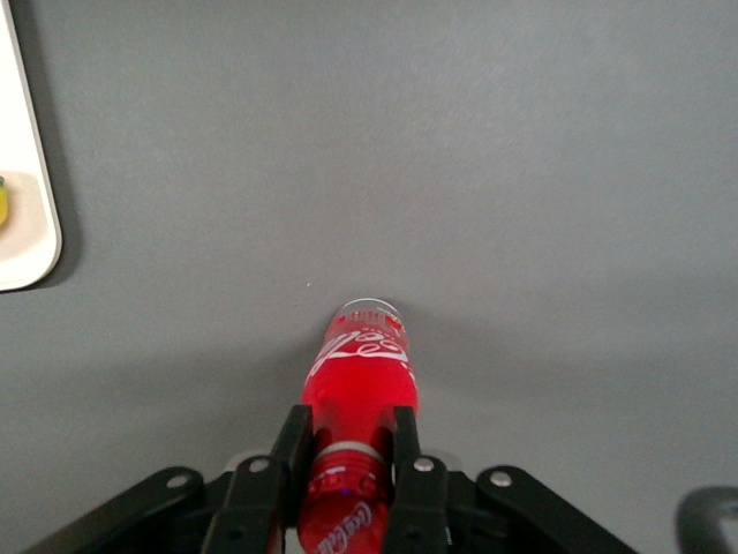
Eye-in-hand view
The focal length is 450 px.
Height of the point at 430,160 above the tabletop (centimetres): 0.0
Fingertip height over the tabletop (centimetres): 15.0
